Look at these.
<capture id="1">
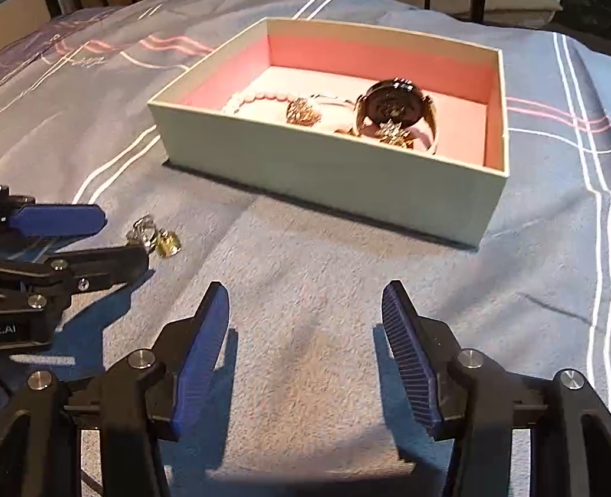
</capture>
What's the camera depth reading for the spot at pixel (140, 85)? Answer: About 29.0 centimetres.
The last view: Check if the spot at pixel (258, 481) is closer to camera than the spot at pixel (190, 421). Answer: No
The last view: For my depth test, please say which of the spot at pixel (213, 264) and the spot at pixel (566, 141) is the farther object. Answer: The spot at pixel (566, 141), by depth.
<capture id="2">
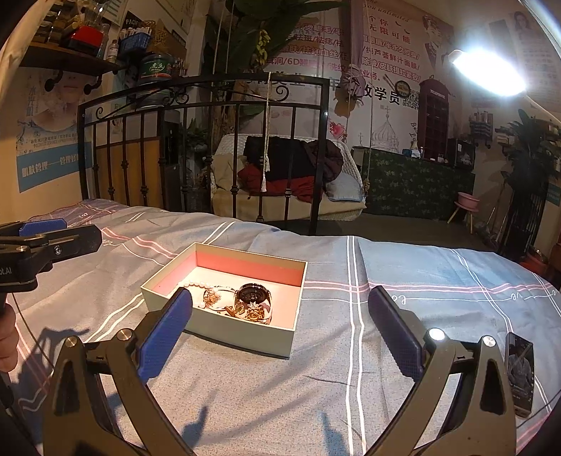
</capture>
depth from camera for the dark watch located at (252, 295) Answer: I'd say 29.1 centimetres.
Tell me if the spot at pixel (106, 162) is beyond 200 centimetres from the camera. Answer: No
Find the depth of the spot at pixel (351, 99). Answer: That's 217.6 centimetres.
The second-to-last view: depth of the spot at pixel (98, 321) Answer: Somewhere near 15.1 centimetres.
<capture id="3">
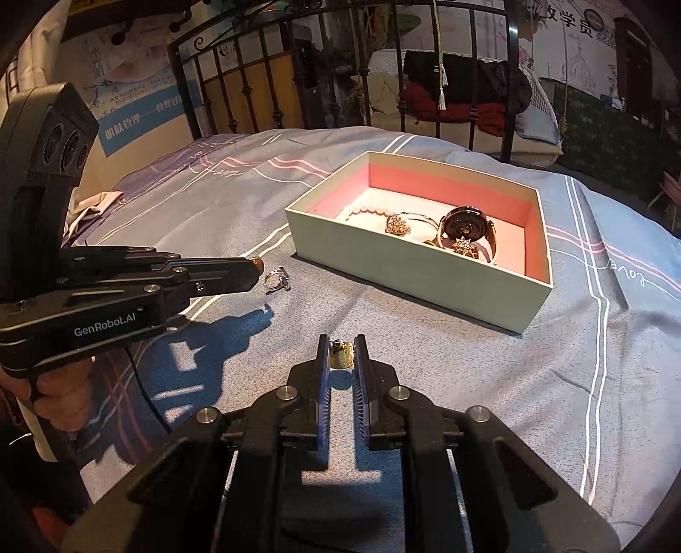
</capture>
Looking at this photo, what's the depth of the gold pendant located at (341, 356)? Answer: Looks like 12.0 centimetres.
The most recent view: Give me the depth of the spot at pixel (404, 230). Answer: Roughly 23.8 centimetres from the viewpoint.
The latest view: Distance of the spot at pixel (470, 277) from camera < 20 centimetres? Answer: Yes
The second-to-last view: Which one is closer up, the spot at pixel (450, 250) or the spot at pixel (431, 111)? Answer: Looks like the spot at pixel (450, 250).
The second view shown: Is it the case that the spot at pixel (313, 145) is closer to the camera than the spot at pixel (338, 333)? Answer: No
